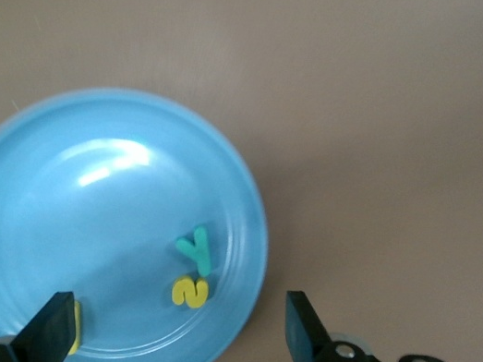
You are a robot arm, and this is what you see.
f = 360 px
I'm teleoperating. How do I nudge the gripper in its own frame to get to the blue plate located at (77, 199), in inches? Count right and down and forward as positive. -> (-2.9, -1.3, 2.9)
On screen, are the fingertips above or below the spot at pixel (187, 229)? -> below
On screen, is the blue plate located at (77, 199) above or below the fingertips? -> above
